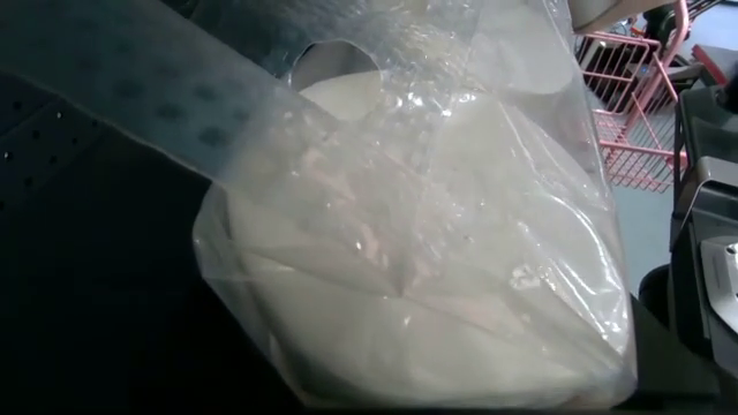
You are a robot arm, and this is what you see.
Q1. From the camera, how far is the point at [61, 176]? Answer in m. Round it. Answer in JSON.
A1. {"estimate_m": 0.31}

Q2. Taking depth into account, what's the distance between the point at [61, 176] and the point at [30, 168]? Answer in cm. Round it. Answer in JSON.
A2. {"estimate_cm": 2}

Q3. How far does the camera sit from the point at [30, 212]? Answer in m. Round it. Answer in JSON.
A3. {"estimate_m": 0.29}

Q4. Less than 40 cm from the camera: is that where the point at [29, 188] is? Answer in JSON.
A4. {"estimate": true}

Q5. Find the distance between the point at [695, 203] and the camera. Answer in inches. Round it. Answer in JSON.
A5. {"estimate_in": 14}

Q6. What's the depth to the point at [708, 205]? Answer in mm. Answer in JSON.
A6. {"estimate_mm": 360}

